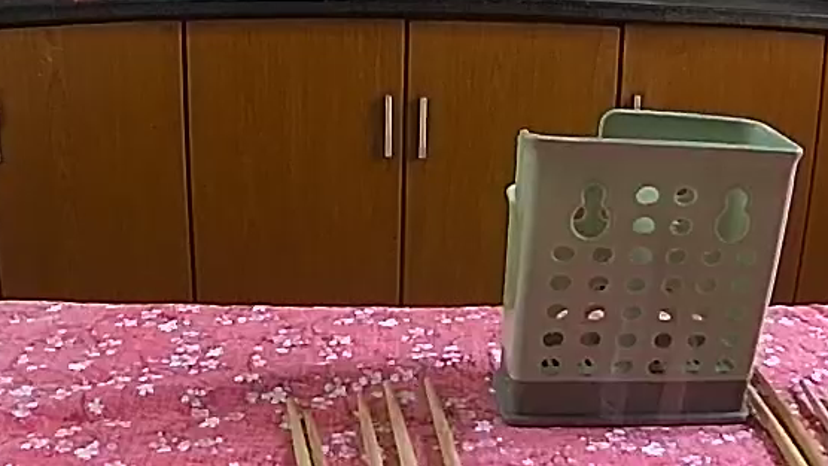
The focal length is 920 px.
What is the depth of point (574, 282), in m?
0.402
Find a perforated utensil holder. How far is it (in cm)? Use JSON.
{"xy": [641, 241], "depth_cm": 39.2}
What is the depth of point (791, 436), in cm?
40.3
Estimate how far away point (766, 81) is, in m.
1.511
